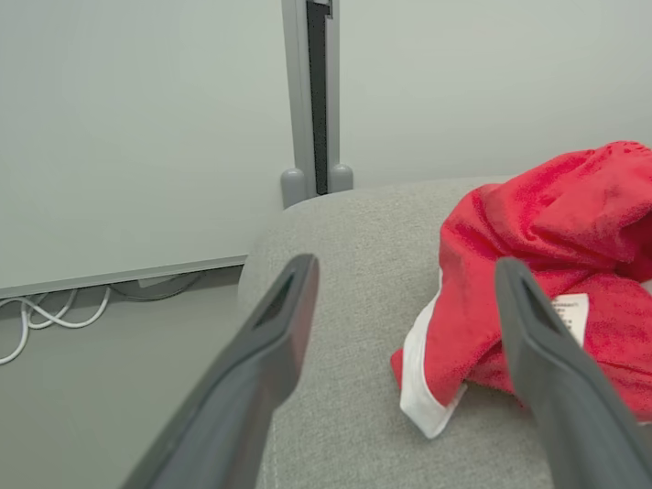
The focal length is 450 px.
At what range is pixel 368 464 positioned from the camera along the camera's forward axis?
231 mm

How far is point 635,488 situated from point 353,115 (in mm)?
709

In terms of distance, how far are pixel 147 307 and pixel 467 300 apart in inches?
30.15

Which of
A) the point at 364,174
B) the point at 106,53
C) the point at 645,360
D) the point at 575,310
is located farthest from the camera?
the point at 364,174

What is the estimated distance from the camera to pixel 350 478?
230 mm

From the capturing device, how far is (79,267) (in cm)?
80.8

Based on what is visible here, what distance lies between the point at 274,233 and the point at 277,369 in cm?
36.7

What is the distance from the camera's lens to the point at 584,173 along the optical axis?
0.706ft

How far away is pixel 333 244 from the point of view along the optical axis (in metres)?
0.393

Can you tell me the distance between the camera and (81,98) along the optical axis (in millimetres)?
655

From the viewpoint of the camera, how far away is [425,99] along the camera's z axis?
718 mm

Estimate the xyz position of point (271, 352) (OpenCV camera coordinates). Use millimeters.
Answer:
(-10, 19, 84)

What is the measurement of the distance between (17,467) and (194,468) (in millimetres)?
734

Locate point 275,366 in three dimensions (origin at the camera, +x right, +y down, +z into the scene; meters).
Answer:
(-0.009, 0.022, 0.085)

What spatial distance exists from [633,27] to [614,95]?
120mm

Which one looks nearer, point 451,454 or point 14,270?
point 451,454

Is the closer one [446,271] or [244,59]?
[446,271]

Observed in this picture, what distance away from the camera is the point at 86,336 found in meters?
0.821

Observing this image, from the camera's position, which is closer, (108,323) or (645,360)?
(645,360)

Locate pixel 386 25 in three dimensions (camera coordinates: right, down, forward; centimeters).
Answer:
(8.6, -31.8, 64.3)

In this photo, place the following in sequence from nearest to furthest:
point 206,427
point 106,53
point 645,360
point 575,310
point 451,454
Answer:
point 206,427
point 645,360
point 575,310
point 451,454
point 106,53

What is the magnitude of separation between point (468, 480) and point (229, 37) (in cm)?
61.2

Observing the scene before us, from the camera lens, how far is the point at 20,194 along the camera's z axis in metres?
0.721
